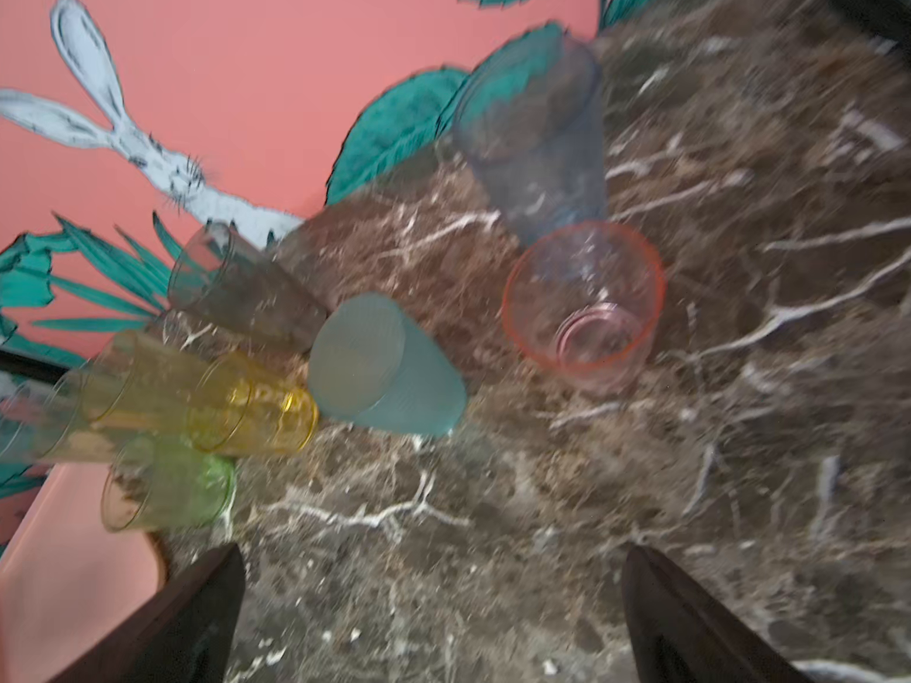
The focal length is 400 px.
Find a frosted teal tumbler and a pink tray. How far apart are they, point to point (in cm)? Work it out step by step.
Frosted teal tumbler: pixel (385, 381), depth ≈ 23.1 cm
Pink tray: pixel (73, 579), depth ≈ 52.3 cm
Gap across the image ≈ 52.3 cm
Depth gap = 52.3 - 23.1 = 29.2 cm
Distance = √(gap across the image² + depth gap²) = √(52.3² + 29.2²) = 59.9 cm
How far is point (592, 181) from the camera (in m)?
0.24
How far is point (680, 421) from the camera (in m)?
0.25
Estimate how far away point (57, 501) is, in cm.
61.6
